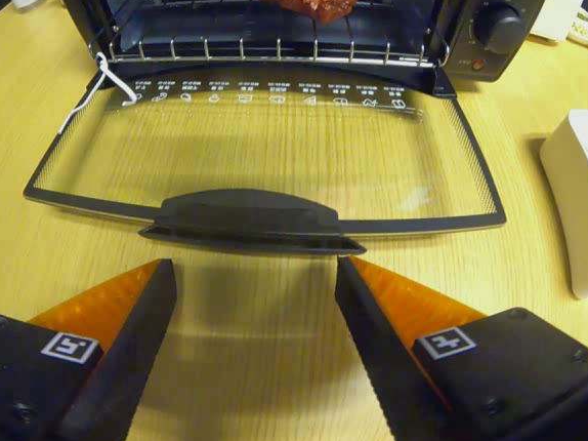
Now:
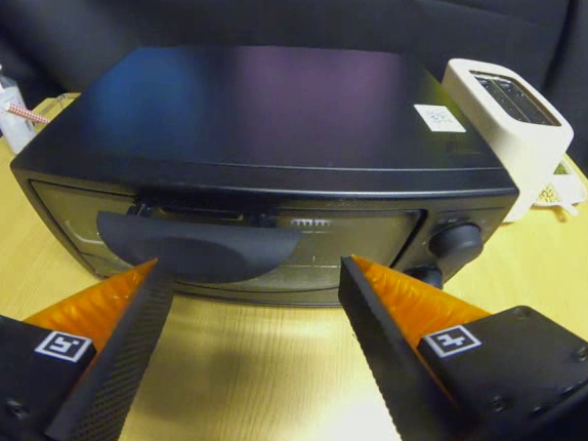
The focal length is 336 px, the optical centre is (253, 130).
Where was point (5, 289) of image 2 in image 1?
[0, 129]
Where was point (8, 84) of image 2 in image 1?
out of view
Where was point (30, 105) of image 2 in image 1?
out of view
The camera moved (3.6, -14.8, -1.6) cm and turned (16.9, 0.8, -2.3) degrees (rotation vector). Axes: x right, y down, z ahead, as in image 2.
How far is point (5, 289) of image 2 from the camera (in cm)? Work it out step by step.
Same point in image 1: (0, 129)
Lens distortion: too large to triangulate
Depth by eye ≈ 26.4 cm
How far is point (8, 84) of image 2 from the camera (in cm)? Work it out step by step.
Same point in image 1: out of view, so can't triangulate
Depth by eye ≈ 43.5 cm
